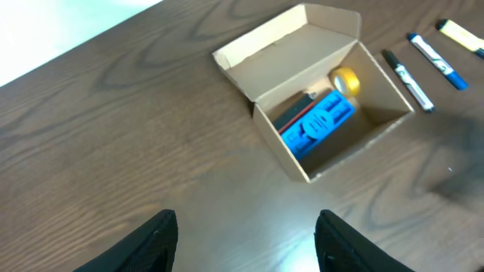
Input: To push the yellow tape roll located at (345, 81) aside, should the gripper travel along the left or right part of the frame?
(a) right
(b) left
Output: a
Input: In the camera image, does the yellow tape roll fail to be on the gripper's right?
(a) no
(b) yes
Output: a
